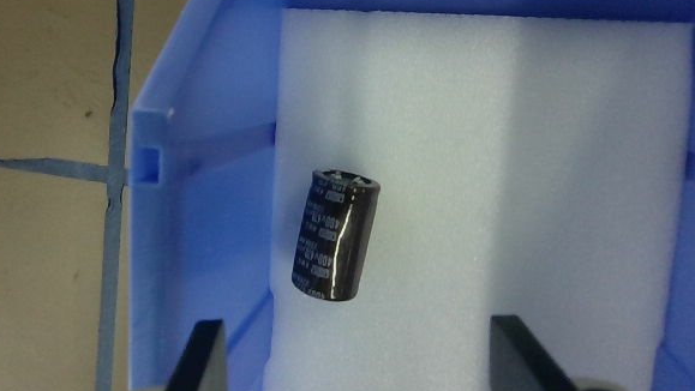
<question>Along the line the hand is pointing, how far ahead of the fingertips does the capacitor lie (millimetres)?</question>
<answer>75 millimeters</answer>
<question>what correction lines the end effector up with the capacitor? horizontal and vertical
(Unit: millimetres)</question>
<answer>2 millimeters left / 19 millimeters up</answer>
